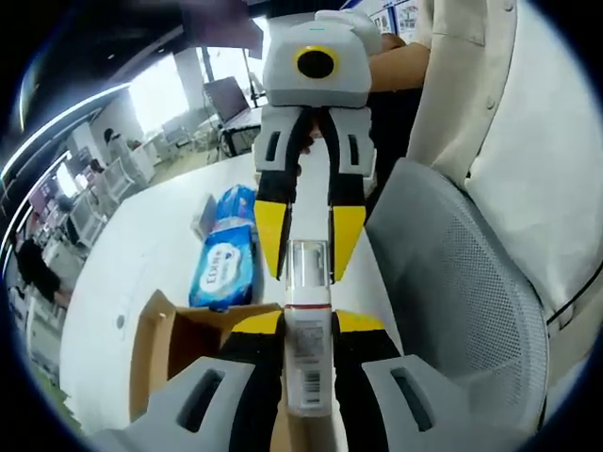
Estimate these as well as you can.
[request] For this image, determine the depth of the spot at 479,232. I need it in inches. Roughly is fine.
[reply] 7 in
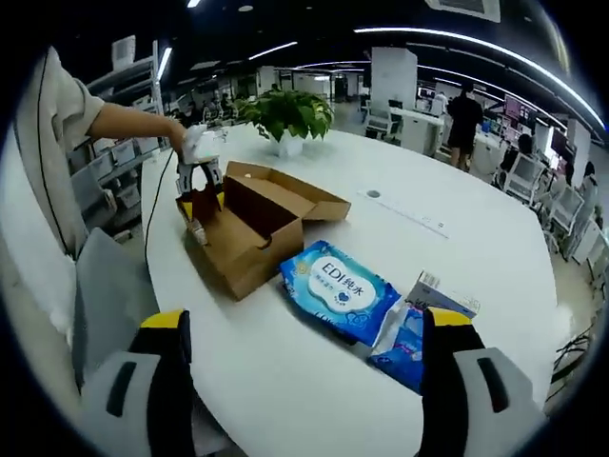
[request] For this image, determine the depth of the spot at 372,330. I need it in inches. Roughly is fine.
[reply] 9 in
